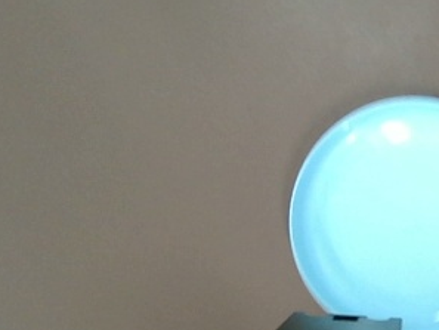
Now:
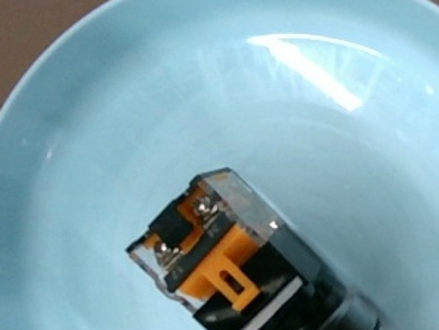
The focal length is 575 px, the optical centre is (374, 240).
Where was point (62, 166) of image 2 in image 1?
[337, 152]
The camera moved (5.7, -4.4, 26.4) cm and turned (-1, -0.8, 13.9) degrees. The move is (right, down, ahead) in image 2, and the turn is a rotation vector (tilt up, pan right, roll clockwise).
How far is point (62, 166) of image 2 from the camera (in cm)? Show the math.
Same point in image 1: (337, 152)
Lens distortion: small
Corrected for the turn = (337, 152) rotated by (1, 0.8, -13.9) degrees = (324, 152)
Parallax in x = 324 - 62 = 262 px
Pixels from centre = 324 - 374 = -50 px
Depth = (focal length * move right - pixels from centre * move ahead) / parallax = (575 * 5.7 - (-50) * 26.4) / 262 = (3277.5 - (-1320)) / 262 = 4597.5 / 262 = 17.5 cm
